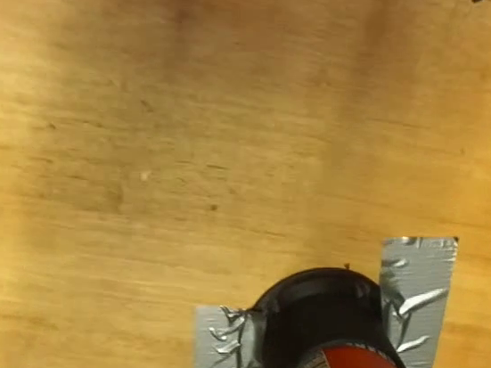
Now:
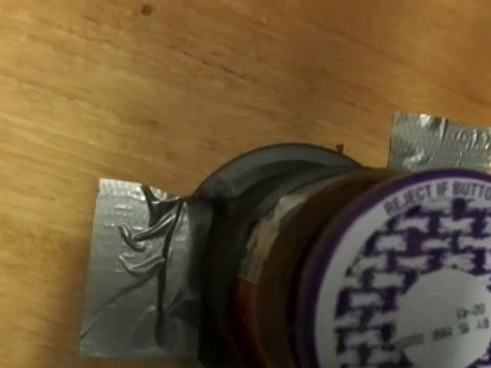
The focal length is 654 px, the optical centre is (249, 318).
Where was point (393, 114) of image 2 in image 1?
[382, 240]
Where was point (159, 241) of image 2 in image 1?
[234, 334]
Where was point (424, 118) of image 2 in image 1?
[404, 238]
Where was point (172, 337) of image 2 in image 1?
out of view
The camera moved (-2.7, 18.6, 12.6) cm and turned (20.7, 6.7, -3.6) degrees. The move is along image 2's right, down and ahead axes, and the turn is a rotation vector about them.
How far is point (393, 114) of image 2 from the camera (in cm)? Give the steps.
Same point in image 1: (382, 240)
Lens distortion: small
Corrected for the turn = (382, 240) rotated by (-20.7, -6.7, 3.6) degrees = (302, 486)
Shift in y = 486 - 114 = 372 px
Pixels from centre = 486 - 318 = 168 px
Depth = (focal length × move down - pixels from centre × move ahead) / shift = (654 × 18.6 - 168 × 12.6) / 372 = (12164.4 - 2116.8) / 372 = 10047.6 / 372 = 27.0 cm
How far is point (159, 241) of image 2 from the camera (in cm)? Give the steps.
Same point in image 1: (234, 334)
Lens distortion: small
Corrected for the turn = (234, 334) rotated by (-20.7, -6.7, 3.6) degrees = (143, 582)
Shift in y = 582 - 241 = 341 px
Pixels from centre = 582 - 318 = 264 px
Depth = (focal length × move down - pixels from centre × move ahead) / shift = (654 × 18.6 - 264 × 12.6) / 341 = (12164.4 - 3326.4) / 341 = 8838 / 341 = 25.9 cm
